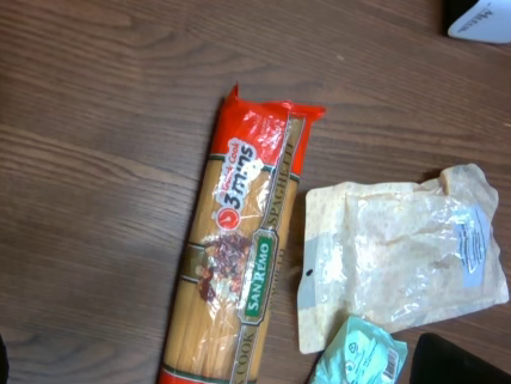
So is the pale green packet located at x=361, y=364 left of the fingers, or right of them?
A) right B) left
A) right
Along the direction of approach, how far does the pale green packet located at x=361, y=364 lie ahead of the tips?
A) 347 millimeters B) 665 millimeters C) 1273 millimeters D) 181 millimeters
D) 181 millimeters
